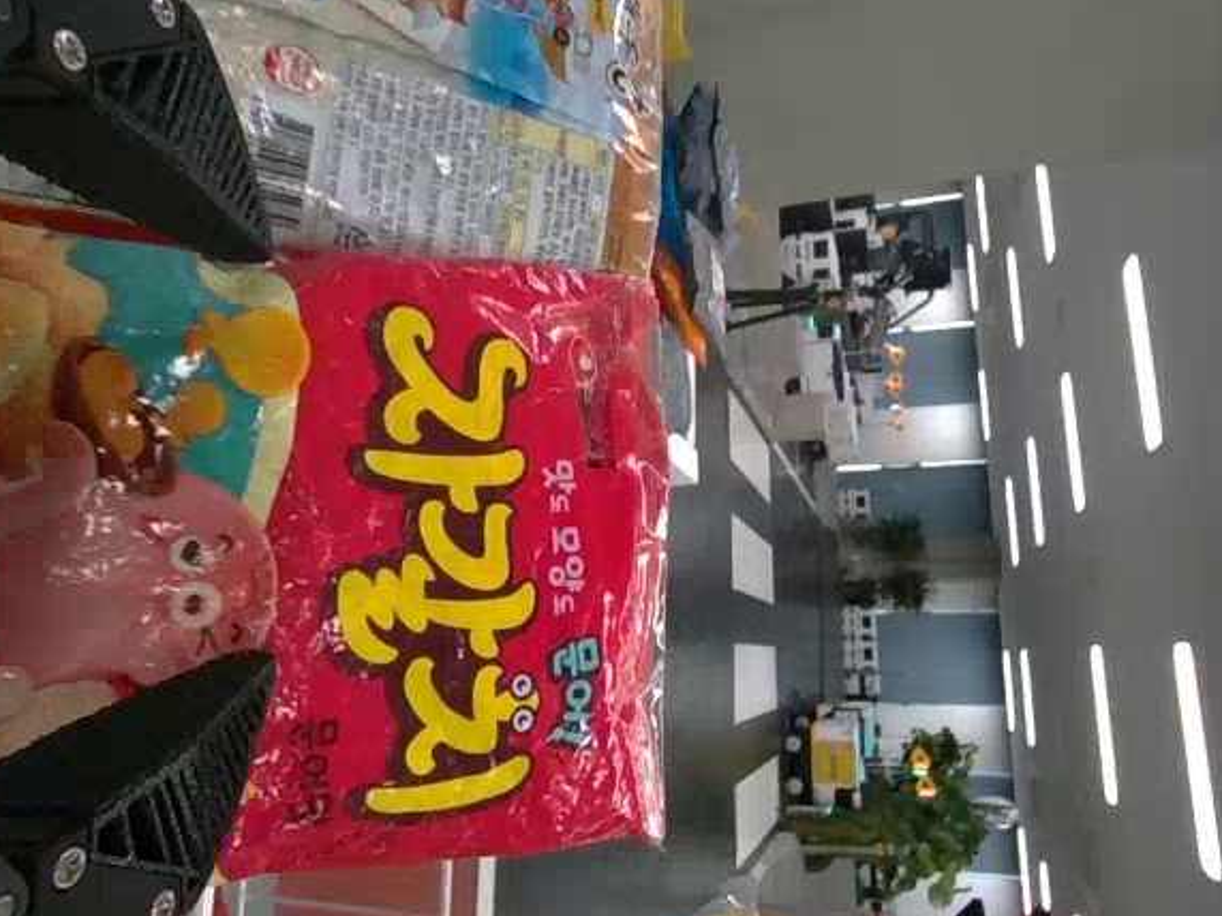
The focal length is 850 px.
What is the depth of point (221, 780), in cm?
13.2
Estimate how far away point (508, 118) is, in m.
0.260
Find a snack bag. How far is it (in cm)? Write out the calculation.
Position in the image: (379, 469)
Edge pixels: (280, 868), (287, 264)
Size in pixels = sqrt((287 - 280)**2 + (868 - 264)**2) = 604 px
True size ~ 14.5 cm
Distance = focal length * true size / size in pixels = 850 * 14.5 / 604 = 20.4 cm
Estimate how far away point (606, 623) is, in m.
0.236
